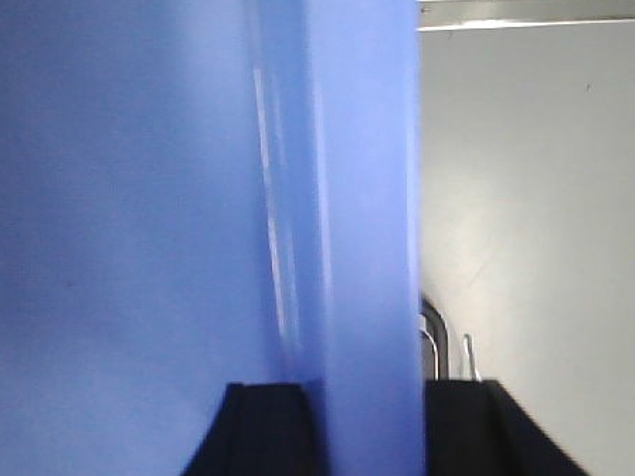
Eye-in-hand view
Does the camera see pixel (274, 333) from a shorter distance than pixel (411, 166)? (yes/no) No.
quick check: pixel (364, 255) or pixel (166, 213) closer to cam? Pixel (364, 255).
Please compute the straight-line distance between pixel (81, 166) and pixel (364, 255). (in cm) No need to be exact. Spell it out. Seven centimetres.
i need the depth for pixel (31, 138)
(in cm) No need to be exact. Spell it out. Fifteen centimetres.
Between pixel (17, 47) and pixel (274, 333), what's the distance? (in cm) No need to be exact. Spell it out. Eight centimetres.
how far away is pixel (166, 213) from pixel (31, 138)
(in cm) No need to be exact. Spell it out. Three centimetres.
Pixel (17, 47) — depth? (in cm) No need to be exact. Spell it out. Fifteen centimetres.
